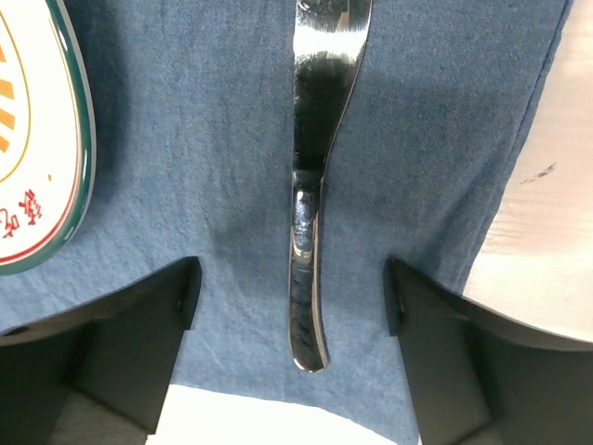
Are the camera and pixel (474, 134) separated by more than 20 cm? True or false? False
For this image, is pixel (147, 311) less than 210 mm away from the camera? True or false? True
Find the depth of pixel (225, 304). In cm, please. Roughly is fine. 18 cm
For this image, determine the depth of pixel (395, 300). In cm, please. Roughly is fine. 14 cm
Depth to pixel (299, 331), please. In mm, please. 178 mm
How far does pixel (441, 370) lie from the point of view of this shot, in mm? 90 mm
